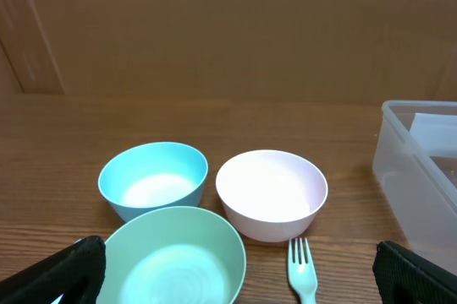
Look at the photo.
Query: Determine the axial distance between the fingertips and the teal fork. Measure in mm. Number only.
Result: 104
Query: Determine the axial distance between the fingertips and the white bowl at pixel (272, 185). Measure in mm. Number only.
Result: 221
Query: Determine the axial distance between the fingertips and the green bowl at pixel (176, 258). Measure in mm. Number only.
Result: 120
Query: Determine the axial distance between the fingertips and the blue bowl at pixel (151, 178). Measure in mm. Number only.
Result: 237
Query: According to the camera on the gripper, do we move up or down to point at the teal fork?
Result: down
Query: I want to point straight at the green bowl at pixel (176, 258). In my camera view, up or down?
Result: down
